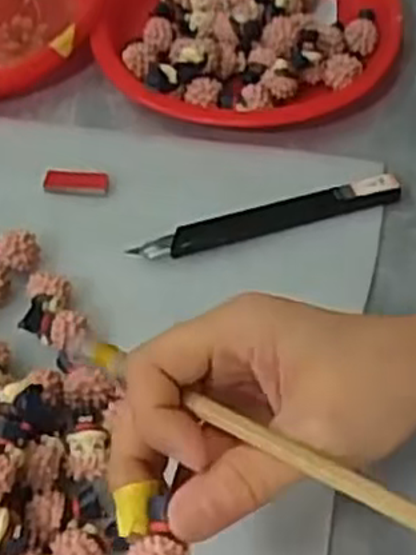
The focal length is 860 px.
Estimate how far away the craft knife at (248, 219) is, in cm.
43.5
